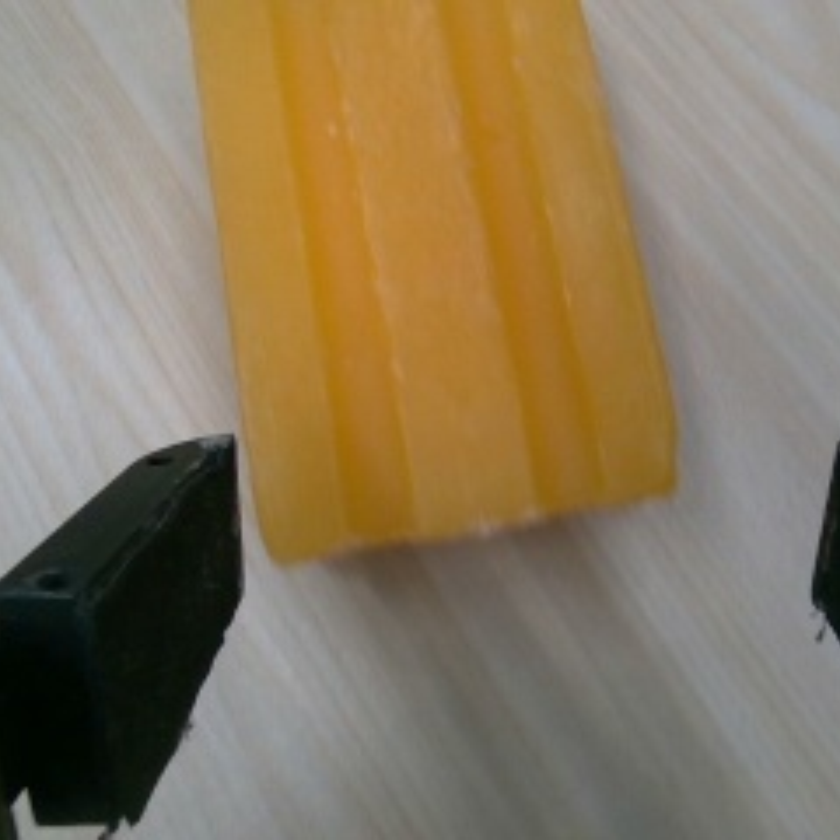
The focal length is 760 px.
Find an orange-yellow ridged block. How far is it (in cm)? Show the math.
Location: (456, 393)
Edges: (229, 282), (627, 223)
Span in pixels = √((627 − 229)² + (282 − 223)²) = 402 px
Real span ≈ 7.2 cm
Depth = focal length × real span / span in pixels = 760 × 7.2 / 402 = 13.6 cm
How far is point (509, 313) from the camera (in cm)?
13.4
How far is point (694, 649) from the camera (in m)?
0.15
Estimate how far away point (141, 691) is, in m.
0.07
